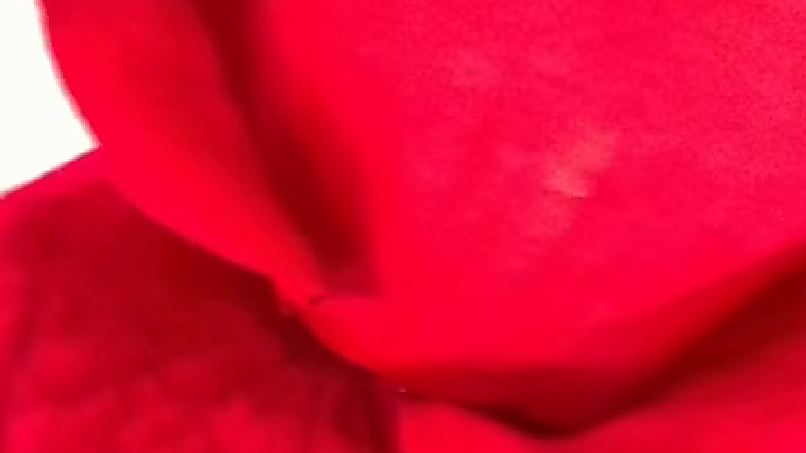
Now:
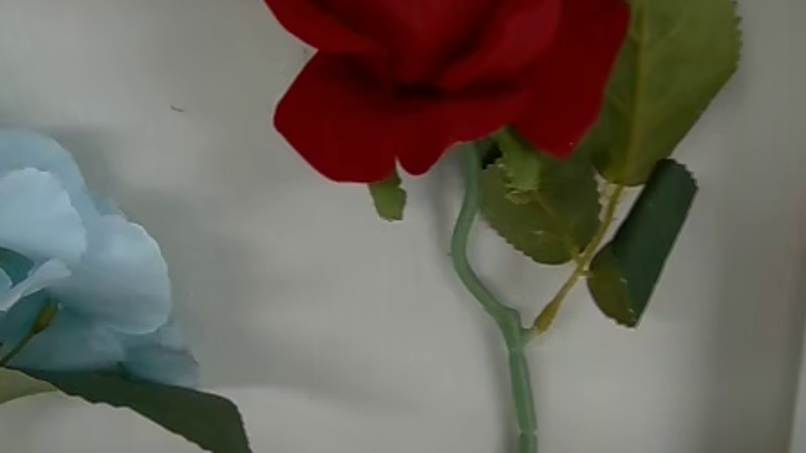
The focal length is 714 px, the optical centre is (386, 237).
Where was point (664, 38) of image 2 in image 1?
out of view
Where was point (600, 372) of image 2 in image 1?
out of view
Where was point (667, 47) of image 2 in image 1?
out of view
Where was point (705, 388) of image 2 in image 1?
out of view
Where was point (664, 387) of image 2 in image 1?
out of view
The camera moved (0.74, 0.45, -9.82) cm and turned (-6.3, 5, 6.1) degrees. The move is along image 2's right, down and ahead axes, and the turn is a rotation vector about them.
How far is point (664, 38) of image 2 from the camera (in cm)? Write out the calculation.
Same point in image 1: out of view, so can't triangulate
Estimated depth ≈ 17.9 cm
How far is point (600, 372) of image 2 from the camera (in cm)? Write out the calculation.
Same point in image 1: out of view, so can't triangulate
Estimated depth ≈ 21.4 cm
